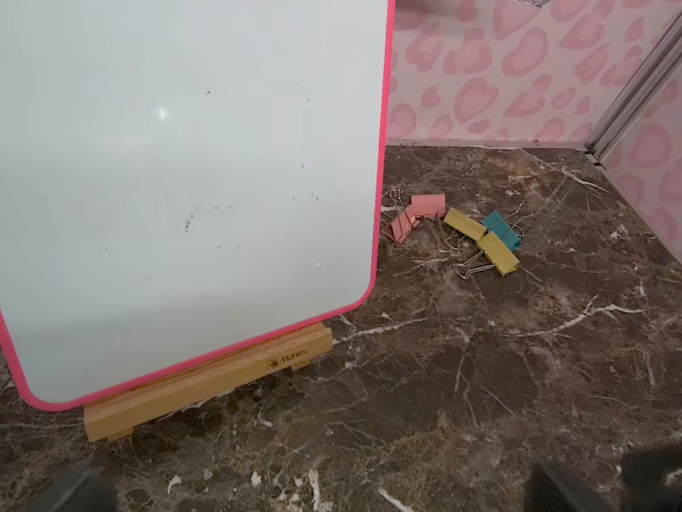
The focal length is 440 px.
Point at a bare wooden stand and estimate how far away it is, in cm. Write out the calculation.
Position in the image: (153, 400)
Edges: (85, 427), (332, 339)
Span in pixels = √((332 − 85)² + (427 − 339)²) = 262 px
Actual span ≈ 18.6 cm
Depth = focal length × actual span ÷ span in pixels = 440 × 18.6 ÷ 262 = 31.2 cm
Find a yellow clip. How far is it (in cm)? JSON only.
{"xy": [457, 218], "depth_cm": 55.3}
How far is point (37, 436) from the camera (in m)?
0.330
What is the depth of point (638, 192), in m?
0.758
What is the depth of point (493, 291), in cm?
51.5
